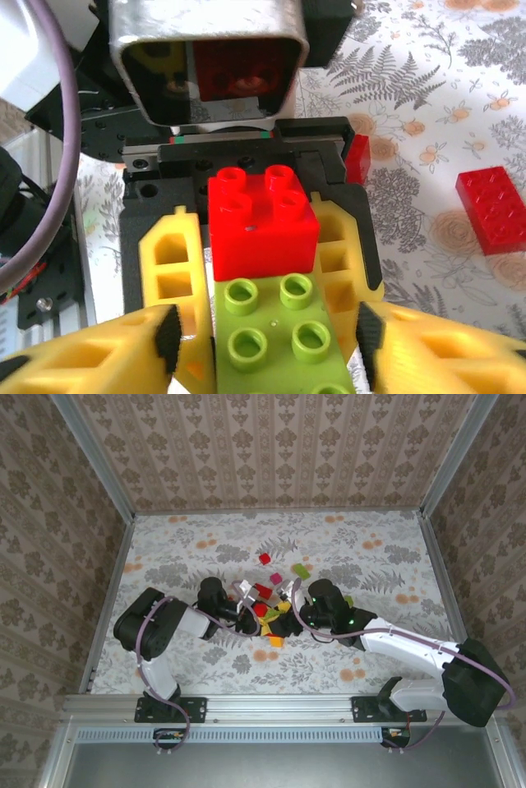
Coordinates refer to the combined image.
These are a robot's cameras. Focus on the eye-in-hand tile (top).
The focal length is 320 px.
Q: Work out how far the gripper fingertips are from the red lego brick located at x=261, y=239. (in centimetres)
A: 2.4 cm
Q: What's the depth of the longer green lego brick located at x=280, y=336 in this frame?
(1) 51.7 cm
(2) 8.3 cm
(3) 15.3 cm
(4) 28.1 cm
A: (2)
Q: Straight-line distance, gripper fingertips to the flat red brick located at x=493, y=209?
(1) 21.3 cm
(2) 31.9 cm
A: (1)
